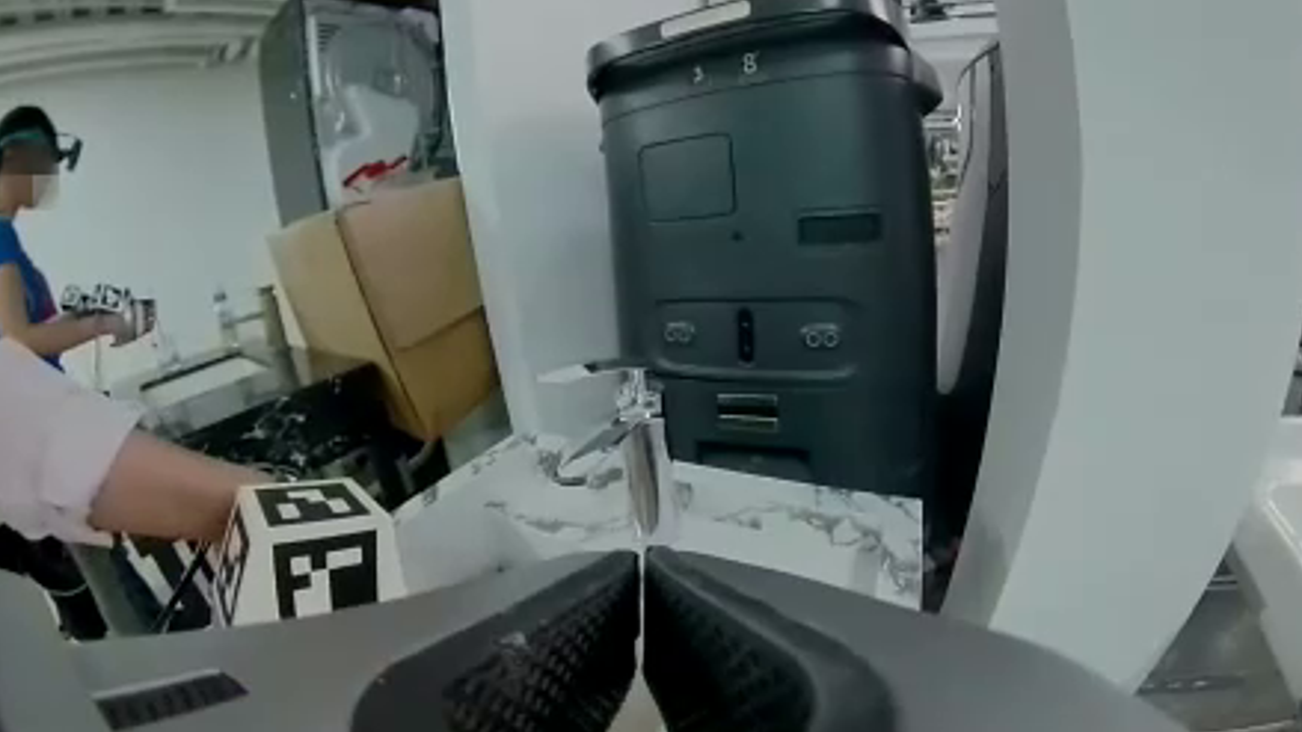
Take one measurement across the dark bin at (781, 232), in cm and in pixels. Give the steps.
Real size ≈ 52.5 cm
Edges: (612, 240), (932, 240)
Size in pixels = 932 − 612 = 320 px
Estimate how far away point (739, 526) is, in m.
0.396
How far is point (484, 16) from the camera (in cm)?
71.9
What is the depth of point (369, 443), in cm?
78.9
